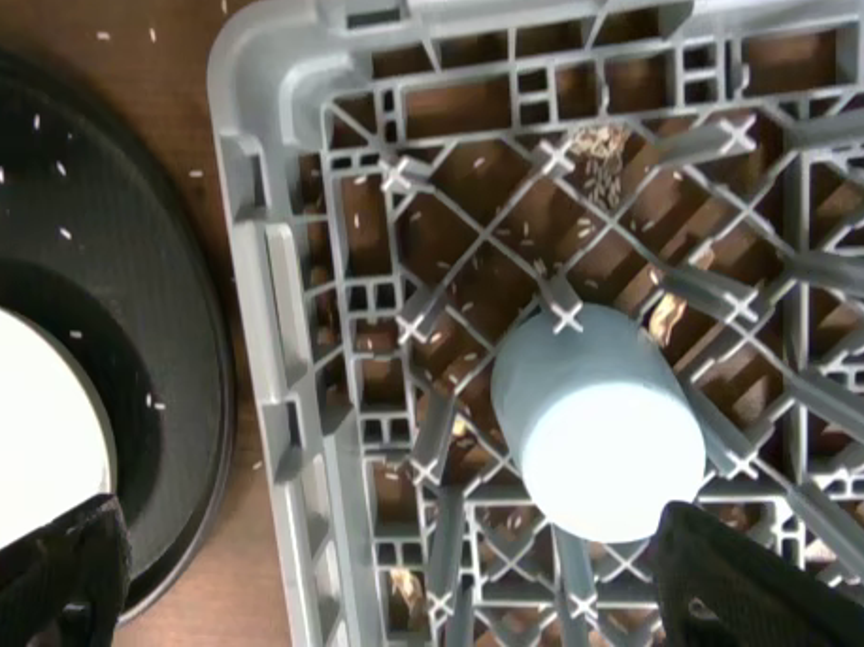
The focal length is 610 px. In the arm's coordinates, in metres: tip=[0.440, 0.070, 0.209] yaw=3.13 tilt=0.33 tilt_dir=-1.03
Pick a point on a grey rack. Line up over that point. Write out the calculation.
Grey rack: pixel (272, 346)
Spot straight below the gripper: (458, 317)
Offset right in the image ≈ -0.063 m
Offset up in the image ≈ 0.000 m
Image right, in the arm's axes = (cos(yaw), sin(yaw)) = (cos(3.13), sin(3.13)) = (-1.000, 0.012)
Image up, in the arm's axes = (-sin(yaw), cos(yaw)) = (-0.012, -1.000)
Move = offset right · image right + offset up · image up = -0.063 · (-1.000, 0.012) + 0.000 · (-0.012, -1.000) = (0.063, -0.001) m
Target = tip + move = (0.440, 0.070) + (0.063, -0.001) = (0.503, 0.069) m
Distance to move = √(0.063² + (-0.001)²) = 0.063 m
Lined up before the move (within 0.02 m)? 0.063 ≥ 0.02, so no
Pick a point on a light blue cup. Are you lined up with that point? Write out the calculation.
Light blue cup: pixel (597, 431)
Spot straight below the gripper: (458, 317)
Offset right in the image ≈ 0.049 m
Offset up in the image ≈ -0.019 m
Image right, in the arm's axes = (cos(yaw), sin(yaw)) = (cos(3.13), sin(3.13)) = (-1.000, 0.012)
Image up, in the arm's axes = (-sin(yaw), cos(yaw)) = (-0.012, -1.000)
Move = offset right · image right + offset up · image up = 0.049 · (-1.000, 0.012) + (-0.019) · (-0.012, -1.000) = (-0.049, 0.020) m
Target = tip + move = (0.440, 0.070) + (-0.049, 0.020) = (0.391, 0.090) m
Distance to move = √((-0.049)² + 0.020²) = 0.053 m
Lined up (within 0.02 m)? 0.053 ≥ 0.02, so no
